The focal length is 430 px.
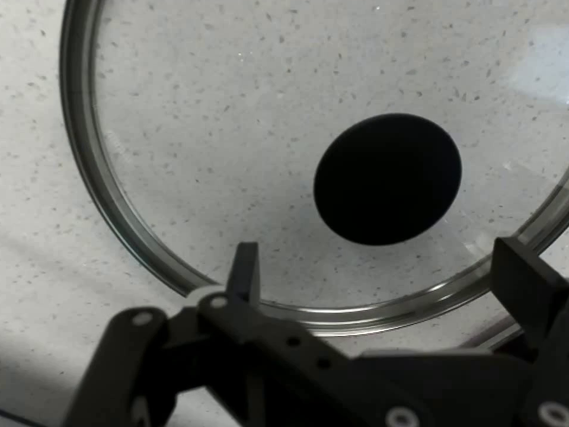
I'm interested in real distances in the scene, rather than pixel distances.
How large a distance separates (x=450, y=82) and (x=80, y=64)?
176 mm

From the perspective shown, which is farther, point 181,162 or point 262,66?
point 181,162

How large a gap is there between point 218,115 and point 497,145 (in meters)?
0.15

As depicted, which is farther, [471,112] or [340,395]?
[471,112]

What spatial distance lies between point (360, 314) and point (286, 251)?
72 mm

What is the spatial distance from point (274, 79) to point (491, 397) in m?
0.17

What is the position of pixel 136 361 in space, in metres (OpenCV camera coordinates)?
(-0.031, 0.031, 0.091)

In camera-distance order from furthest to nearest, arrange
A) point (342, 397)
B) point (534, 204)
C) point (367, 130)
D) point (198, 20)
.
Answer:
point (534, 204), point (198, 20), point (367, 130), point (342, 397)

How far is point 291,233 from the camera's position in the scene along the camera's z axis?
0.26 m

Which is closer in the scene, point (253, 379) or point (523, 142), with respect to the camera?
point (253, 379)

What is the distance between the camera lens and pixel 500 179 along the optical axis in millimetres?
245

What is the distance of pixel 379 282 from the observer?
0.924 feet

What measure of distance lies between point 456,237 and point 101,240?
0.698ft

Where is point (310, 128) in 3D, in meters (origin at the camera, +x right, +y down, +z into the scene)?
(0.013, -0.044, 0.223)

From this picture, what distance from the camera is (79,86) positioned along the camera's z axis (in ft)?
0.66

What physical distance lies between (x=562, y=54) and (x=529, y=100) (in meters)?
0.03

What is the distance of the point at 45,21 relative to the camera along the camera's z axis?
0.628 ft

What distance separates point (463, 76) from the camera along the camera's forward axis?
0.21m

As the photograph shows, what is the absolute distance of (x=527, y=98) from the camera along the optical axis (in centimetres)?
22.0

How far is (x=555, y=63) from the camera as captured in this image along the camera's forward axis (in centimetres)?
21.1

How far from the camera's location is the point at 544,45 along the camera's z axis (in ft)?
0.68

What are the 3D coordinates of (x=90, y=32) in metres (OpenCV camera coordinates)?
(-0.085, -0.080, 0.192)

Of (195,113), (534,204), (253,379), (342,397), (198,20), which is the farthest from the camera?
(534,204)
